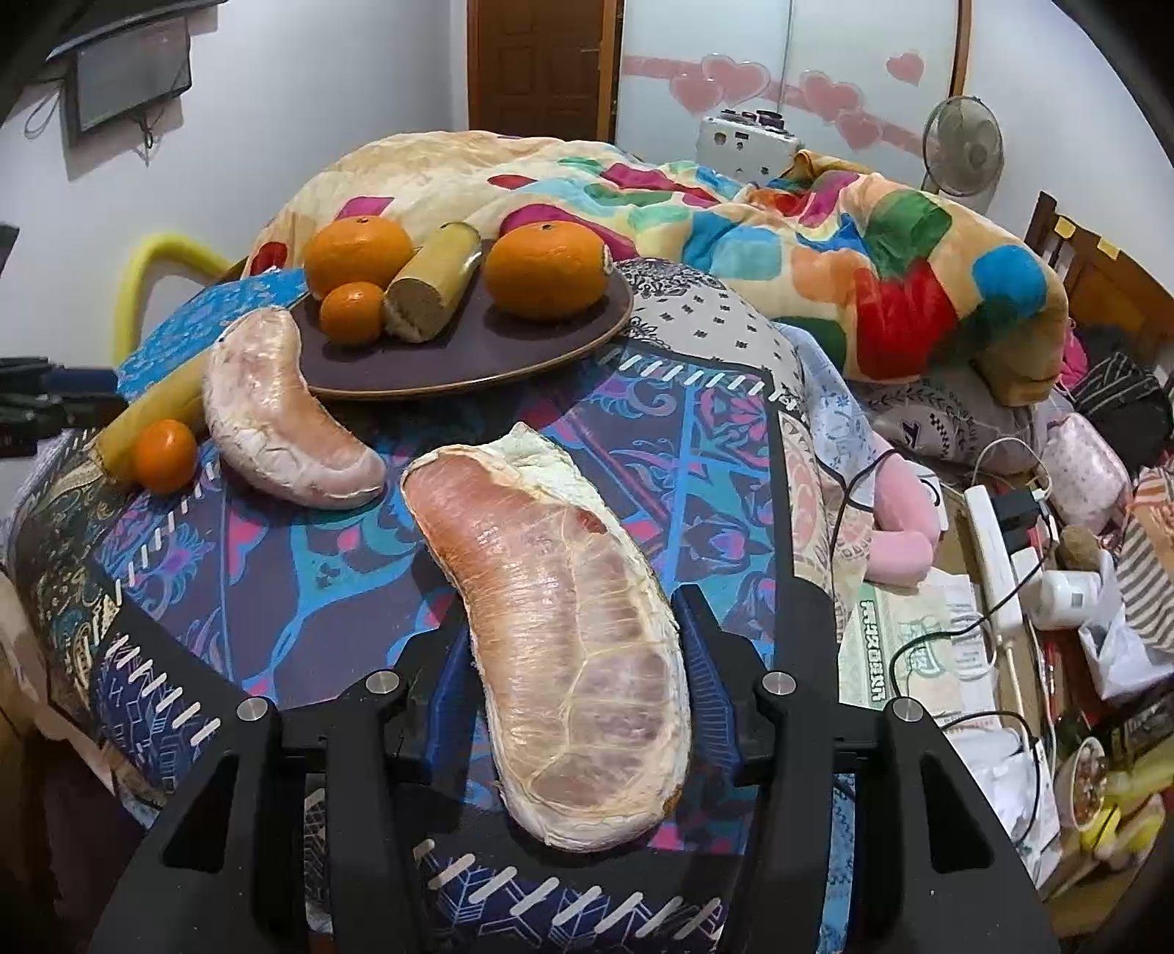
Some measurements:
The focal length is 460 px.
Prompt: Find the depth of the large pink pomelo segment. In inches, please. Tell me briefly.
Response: 3.5 in, roughly.

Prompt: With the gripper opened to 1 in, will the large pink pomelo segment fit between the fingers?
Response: No

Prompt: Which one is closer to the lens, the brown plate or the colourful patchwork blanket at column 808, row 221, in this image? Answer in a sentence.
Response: The brown plate sits closer.

